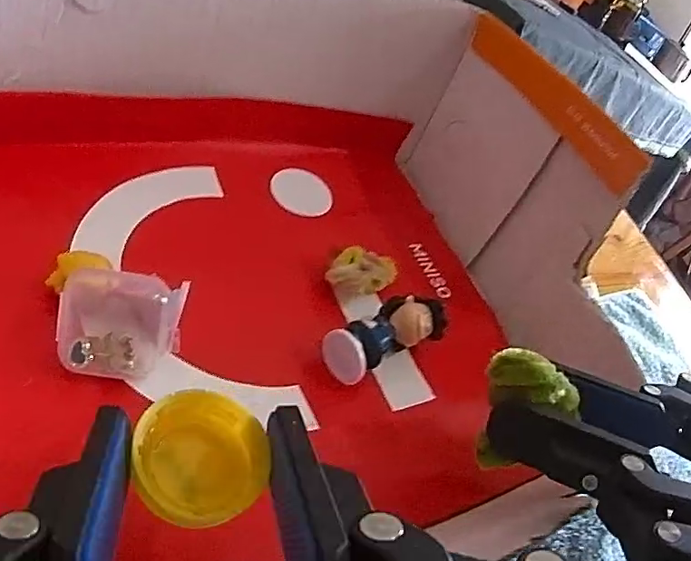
Prompt: how far away is pixel (163, 321) from the camera in this shot
A: 61.8 cm
B: 17.0 cm
C: 32.4 cm
D: 8.9 cm
Response: B: 17.0 cm

Prompt: Of pixel (337, 62) and the red mat located at (14, 424), which is a longer way from the camera?
A: the red mat located at (14, 424)
B: pixel (337, 62)
Response: B: pixel (337, 62)

Prompt: whats closer to the camera pixel (471, 454) or the yellow round lid located at (199, 456)
A: pixel (471, 454)
B: the yellow round lid located at (199, 456)
Response: B: the yellow round lid located at (199, 456)

Prompt: the depth at pixel (60, 27)?
A: 10.0 cm
B: 36.6 cm
C: 69.9 cm
D: 19.1 cm
Response: D: 19.1 cm

Prompt: Would pixel (609, 51) be farther from the viewpoint than pixel (379, 265)?
A: Yes
B: No
Response: A: Yes

